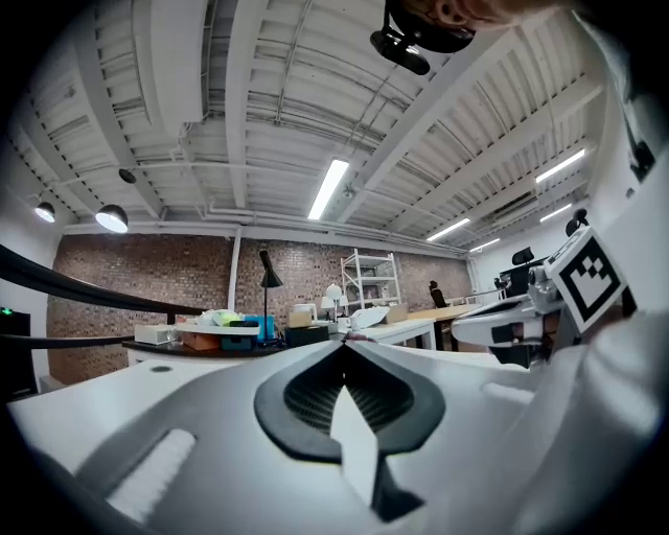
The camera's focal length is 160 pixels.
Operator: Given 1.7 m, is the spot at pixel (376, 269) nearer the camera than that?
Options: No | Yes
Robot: No
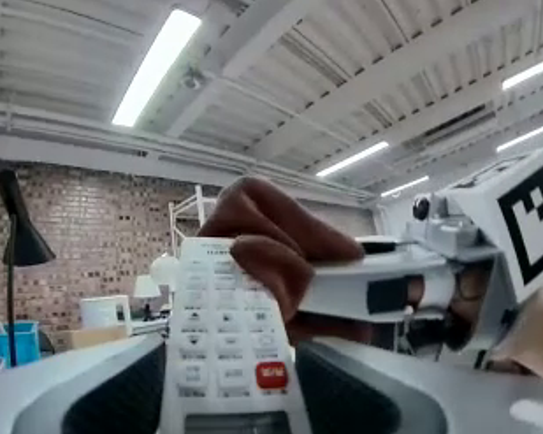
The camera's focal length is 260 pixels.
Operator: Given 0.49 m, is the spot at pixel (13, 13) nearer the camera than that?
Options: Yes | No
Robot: No
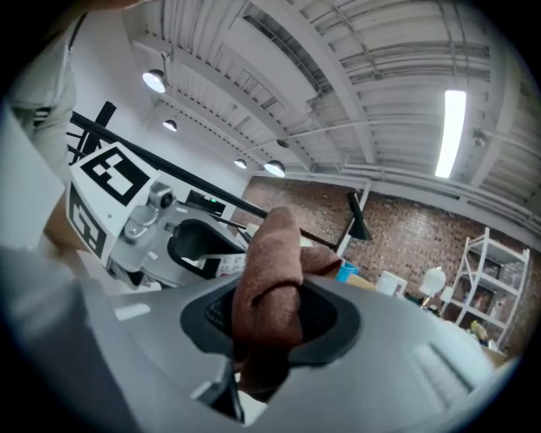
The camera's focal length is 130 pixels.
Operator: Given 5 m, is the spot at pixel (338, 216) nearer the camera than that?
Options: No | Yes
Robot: Yes
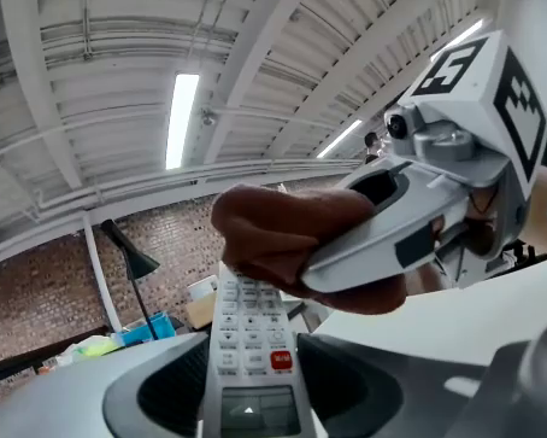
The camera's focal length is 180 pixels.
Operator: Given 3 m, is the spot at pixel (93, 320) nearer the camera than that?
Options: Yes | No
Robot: Yes
